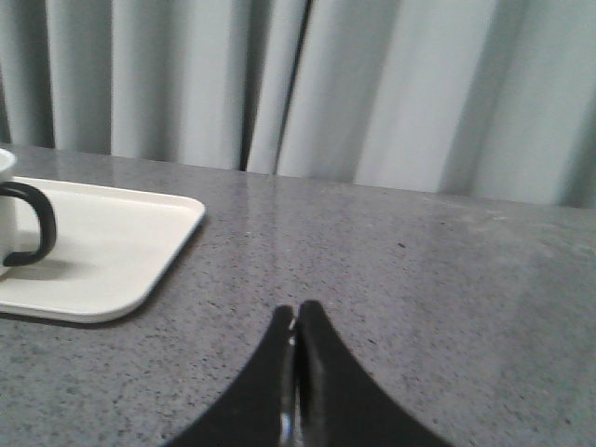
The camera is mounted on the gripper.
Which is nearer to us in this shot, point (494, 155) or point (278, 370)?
point (278, 370)
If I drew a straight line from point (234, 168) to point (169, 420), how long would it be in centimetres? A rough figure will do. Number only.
46
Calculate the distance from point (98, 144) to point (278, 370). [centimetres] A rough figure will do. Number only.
70
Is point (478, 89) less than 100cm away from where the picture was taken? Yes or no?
yes
